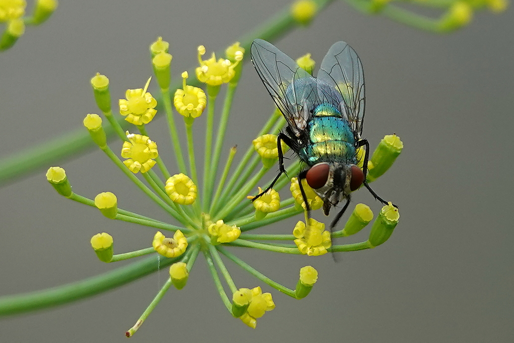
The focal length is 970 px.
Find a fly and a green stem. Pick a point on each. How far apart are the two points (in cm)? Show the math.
Fly: at (320, 119), depth ≈ 5.3 cm
Green stem: at (131, 215), depth ≈ 4.8 cm
Offset across the image ≈ 1.1 cm
Depth offset = 5.3 − 4.8 = 0.5 cm
Total distance = √(offset across the image² + depth offset²) = √(1.1² + 0.5²) = 1.2 cm
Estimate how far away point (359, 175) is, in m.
0.049
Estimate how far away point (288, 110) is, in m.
0.053
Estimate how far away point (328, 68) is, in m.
0.057
